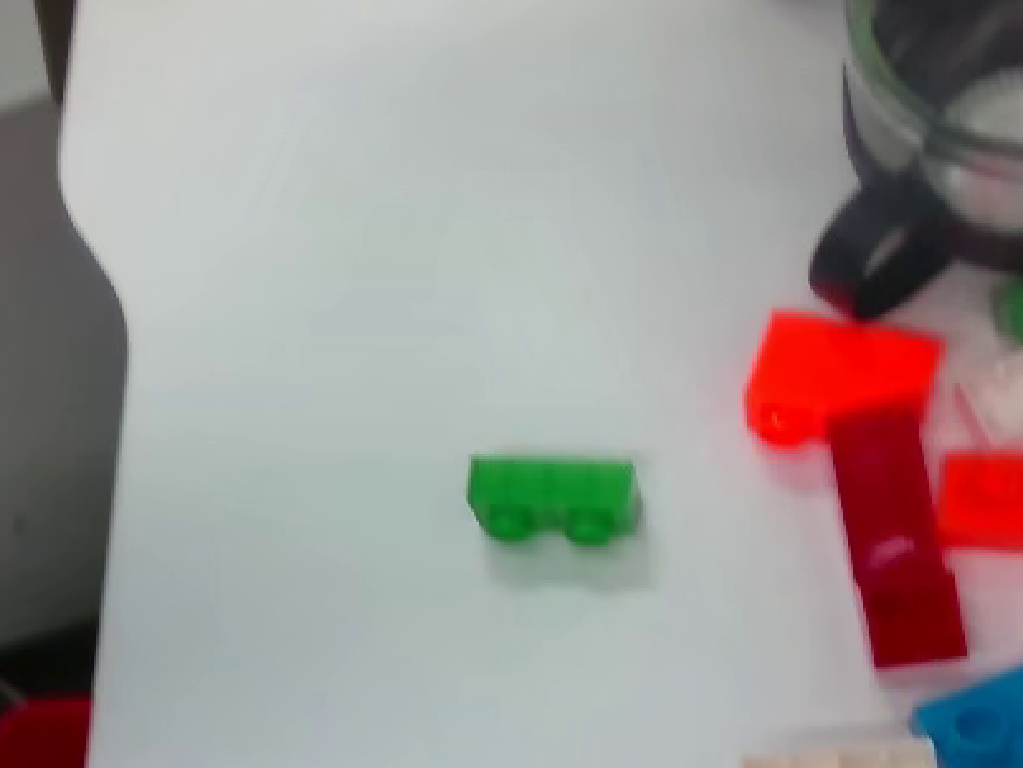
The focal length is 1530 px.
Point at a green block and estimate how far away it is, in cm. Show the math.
Pixel: (553, 498)
Endpoints: (466, 498), (639, 503)
Apparent span = sqrt((639 - 466)^2 + (503 - 498)^2) = 173 px
Real span ≈ 3.3 cm
Distance from the camera = focal length * real span / apparent span = 1530 * 3.3 / 173 = 29.2 cm
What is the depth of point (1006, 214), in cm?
27.9
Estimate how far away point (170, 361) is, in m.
0.35
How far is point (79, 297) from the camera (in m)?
0.80
